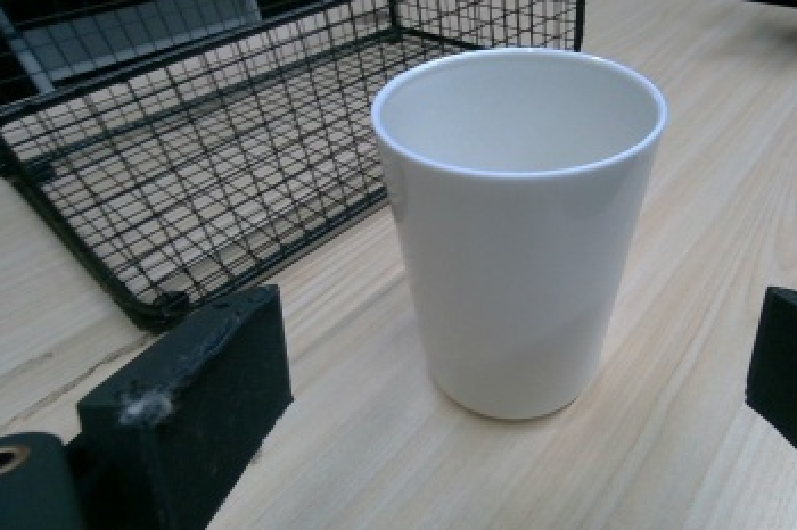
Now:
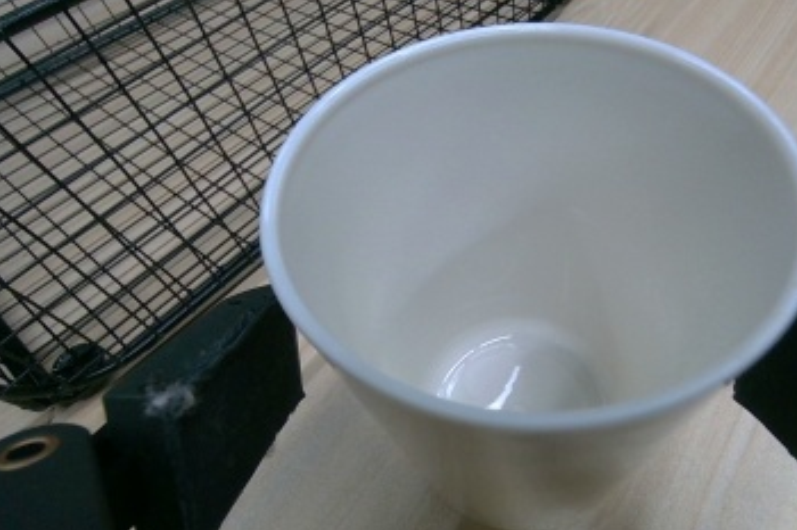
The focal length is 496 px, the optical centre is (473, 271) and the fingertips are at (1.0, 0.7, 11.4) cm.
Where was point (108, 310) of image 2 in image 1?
[194, 267]
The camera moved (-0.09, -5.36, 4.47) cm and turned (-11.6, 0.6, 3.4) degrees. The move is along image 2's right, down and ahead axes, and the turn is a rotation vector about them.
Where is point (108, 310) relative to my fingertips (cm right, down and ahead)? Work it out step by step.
Match in image 1: (194, 267)
Lens distortion: small
Without the rotation = (194, 267) rotated by (11.6, -0.6, -3.4) degrees = (179, 182)
Parallax in y = 182 - 310 = -128 px
Pixels from centre = 182 - 271 = -89 px
Depth = (focal length · move down - pixels from centre · move ahead) / parallax = (496 · (-5.36) - (-89) · 4.47) / (-128) = (-2658.56 - (-397.83)) / (-128) = -2260.73 / (-128) = 17.7 cm
Right of the camera ≈ -13.2 cm
Down from the camera ≈ 1.4 cm
From the fingertips = (right, down, depth) - fingertips = (-13.2, 1.4, 17.7) - (1.0, 0.7, 11.4) = (-14.2, 0.7, 6.3) cm
If I closed now, would that point be between the fingertips? no
